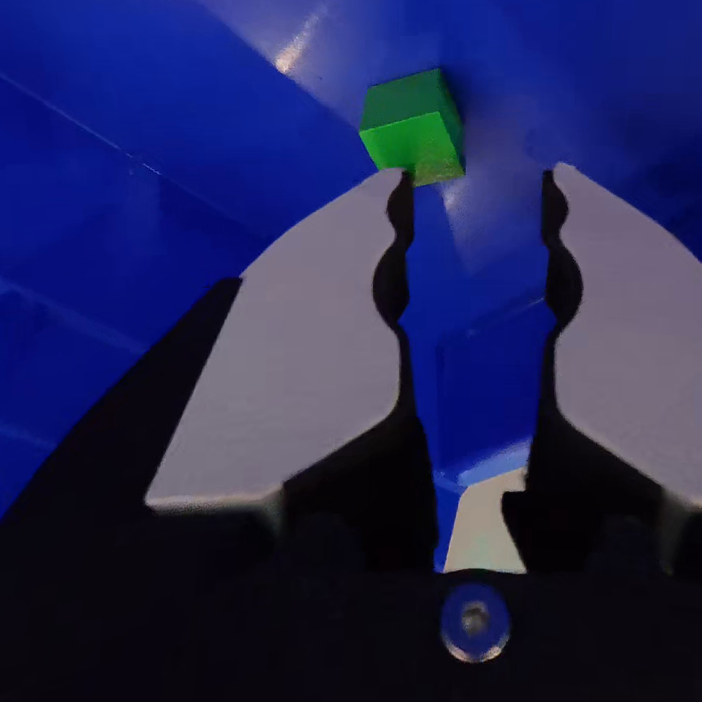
| distance camera to the spot at pixel <506, 484> | 13 in. |
| the spot at pixel <598, 378> distance to camera | 3 in. |
| the spot at pixel <445, 596> range from camera | 2 in. |
| the spot at pixel <395, 192> camera distance | 4 in. |
| closest between the spot at pixel <693, 662> and the spot at pixel <268, 231> | The spot at pixel <693, 662>. |
